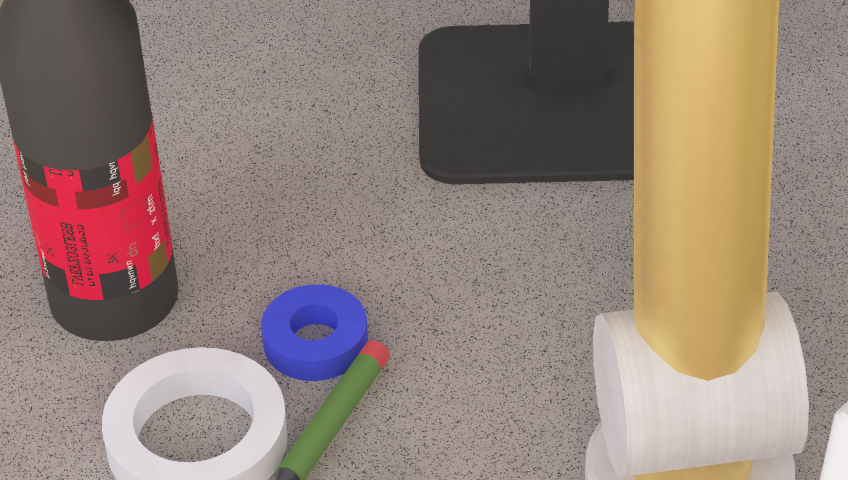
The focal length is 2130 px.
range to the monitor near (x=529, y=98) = 157 centimeters
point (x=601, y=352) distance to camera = 125 centimeters
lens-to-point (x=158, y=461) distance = 131 centimeters
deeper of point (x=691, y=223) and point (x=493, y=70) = Point (x=493, y=70)
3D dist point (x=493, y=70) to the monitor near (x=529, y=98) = 4 centimeters
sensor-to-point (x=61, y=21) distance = 125 centimeters
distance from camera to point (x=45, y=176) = 132 centimeters
